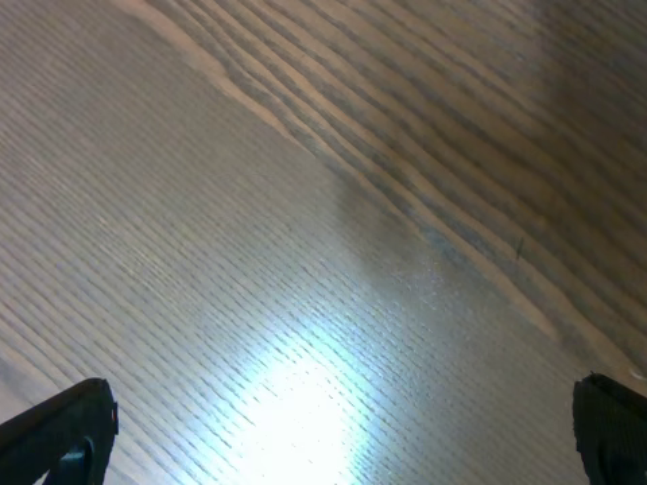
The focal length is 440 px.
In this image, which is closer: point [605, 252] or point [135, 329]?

point [605, 252]

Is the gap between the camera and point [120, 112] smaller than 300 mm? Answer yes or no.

yes

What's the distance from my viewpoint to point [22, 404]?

approx. 245 mm

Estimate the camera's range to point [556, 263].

approx. 190 mm

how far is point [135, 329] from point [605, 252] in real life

approx. 230 mm

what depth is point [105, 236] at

approx. 233 mm

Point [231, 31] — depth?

approx. 217 mm

